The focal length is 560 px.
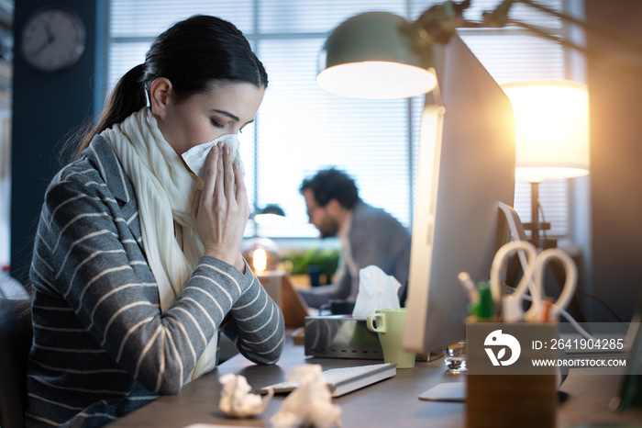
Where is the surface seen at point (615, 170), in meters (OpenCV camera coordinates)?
(1.83, -0.27, 3.46)

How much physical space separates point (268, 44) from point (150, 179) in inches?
138

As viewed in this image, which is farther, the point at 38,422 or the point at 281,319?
the point at 281,319

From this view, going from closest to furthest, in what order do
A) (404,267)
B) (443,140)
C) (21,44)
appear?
(443,140)
(404,267)
(21,44)

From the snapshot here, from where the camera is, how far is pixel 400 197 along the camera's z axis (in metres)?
4.17

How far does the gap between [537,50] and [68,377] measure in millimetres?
4034

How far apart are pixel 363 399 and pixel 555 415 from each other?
292mm

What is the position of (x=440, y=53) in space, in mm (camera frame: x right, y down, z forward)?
(128, -172, 599)

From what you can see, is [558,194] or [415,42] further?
[558,194]

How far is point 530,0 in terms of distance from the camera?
53 centimetres

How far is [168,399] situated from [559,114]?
1.14 m

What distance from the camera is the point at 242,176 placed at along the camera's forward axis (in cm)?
116

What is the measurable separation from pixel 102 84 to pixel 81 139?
2.80 meters

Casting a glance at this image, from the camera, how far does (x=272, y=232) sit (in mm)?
4348

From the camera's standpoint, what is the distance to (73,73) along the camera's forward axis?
3.74 m

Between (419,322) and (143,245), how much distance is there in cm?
62

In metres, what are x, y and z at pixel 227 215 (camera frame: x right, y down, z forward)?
(-0.18, 0.00, 1.07)

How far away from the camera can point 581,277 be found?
11.7 feet

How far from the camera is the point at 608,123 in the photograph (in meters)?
3.48

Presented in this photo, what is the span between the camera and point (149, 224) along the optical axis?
103 centimetres

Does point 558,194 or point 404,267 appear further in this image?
point 558,194

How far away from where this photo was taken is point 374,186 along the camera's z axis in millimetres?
4172

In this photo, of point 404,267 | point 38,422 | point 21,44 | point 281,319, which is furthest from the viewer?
point 21,44
